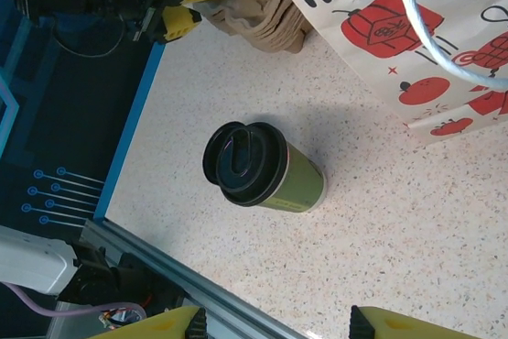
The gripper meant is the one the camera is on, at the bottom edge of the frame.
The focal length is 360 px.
L/R of the metal rail near (253, 333) w.r.t. gripper ... left
the metal rail near (253, 333) approach-axis distance ahead of gripper ... 254 millimetres
